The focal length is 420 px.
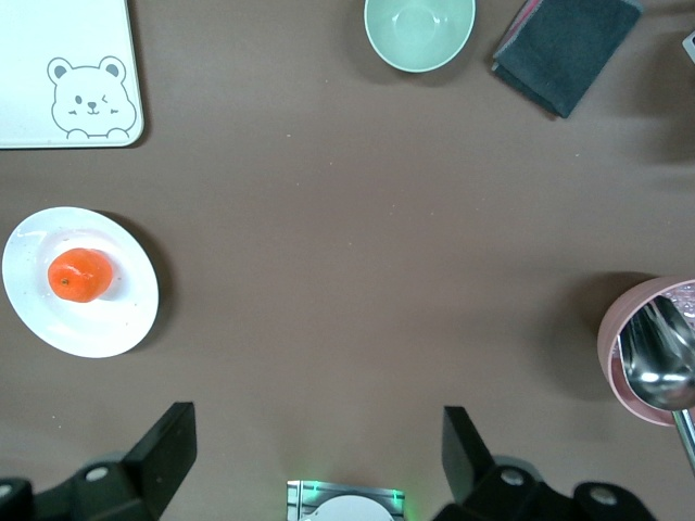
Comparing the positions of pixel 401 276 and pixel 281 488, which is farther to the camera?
pixel 281 488

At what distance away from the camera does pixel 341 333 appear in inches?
24.52

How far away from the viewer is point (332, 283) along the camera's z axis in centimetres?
60.2

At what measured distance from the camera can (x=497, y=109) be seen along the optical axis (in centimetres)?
52.5

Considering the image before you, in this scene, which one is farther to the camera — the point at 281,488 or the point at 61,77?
the point at 281,488

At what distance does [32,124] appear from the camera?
563 mm

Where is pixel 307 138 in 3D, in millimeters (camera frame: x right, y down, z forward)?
(-55, -162, 549)

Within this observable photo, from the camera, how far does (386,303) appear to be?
60.5cm

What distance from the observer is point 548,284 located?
0.583 meters

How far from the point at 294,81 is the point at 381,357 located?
40.2 cm

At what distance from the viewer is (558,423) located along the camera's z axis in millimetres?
642

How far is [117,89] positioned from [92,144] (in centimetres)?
8.4

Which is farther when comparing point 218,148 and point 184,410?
point 218,148

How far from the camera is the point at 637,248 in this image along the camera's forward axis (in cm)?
56.1

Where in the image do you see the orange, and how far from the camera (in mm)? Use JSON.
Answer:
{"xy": [78, 274], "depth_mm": 557}

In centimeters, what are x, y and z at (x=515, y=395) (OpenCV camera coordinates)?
(25.0, 20.2, 63.4)

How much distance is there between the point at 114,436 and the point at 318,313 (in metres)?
0.422

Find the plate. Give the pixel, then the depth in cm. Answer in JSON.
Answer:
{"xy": [118, 320], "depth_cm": 62.8}

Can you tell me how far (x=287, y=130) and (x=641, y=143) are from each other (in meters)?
0.450
